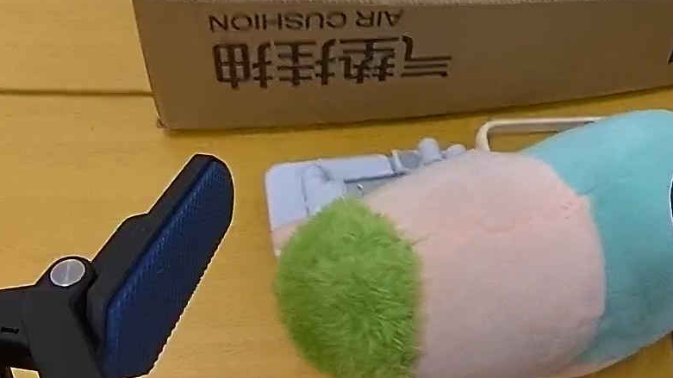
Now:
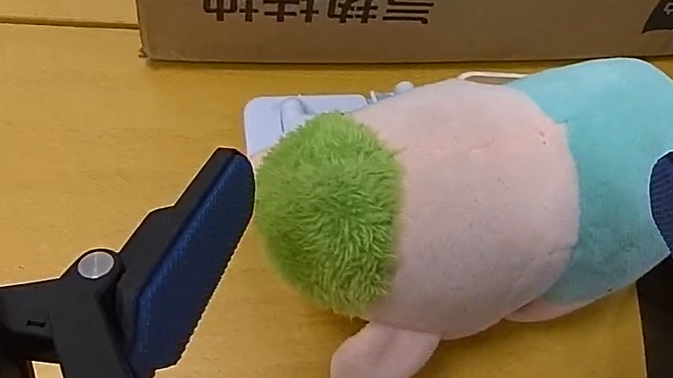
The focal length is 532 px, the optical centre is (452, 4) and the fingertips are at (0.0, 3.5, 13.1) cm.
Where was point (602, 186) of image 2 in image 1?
[628, 254]
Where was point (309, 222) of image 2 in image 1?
[330, 320]
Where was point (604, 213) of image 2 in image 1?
[631, 281]
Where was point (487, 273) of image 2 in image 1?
[514, 353]
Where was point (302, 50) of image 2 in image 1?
[321, 111]
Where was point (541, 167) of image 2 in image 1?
[565, 244]
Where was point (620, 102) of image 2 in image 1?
[644, 161]
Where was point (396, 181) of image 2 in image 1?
[415, 274]
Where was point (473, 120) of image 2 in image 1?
[494, 198]
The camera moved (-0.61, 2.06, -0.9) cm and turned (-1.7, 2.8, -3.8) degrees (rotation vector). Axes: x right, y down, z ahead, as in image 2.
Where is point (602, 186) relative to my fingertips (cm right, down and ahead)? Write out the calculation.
Match in image 1: (628, 254)
Lens distortion: too large to triangulate
Depth by eye: about 17.7 cm
Right of the camera: about 5.4 cm
Down from the camera: about 6.5 cm
From the fingertips = (right, down, depth) - fingertips = (5.4, 6.5, 17.7) - (0.0, 3.5, 13.1) = (5.4, 3.0, 4.6) cm
Would closing now pinch that exact spot? no
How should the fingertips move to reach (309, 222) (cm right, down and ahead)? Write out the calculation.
Match in image 1: (330, 320)
Lens distortion: too large to triangulate
Depth by eye: about 13.9 cm
Right of the camera: about -4.1 cm
Down from the camera: about 6.2 cm
From the fingertips = (right, down, depth) - fingertips = (-4.1, 6.2, 13.9) - (0.0, 3.5, 13.1) = (-4.1, 2.7, 0.8) cm
Would closing now pinch that exact spot? no
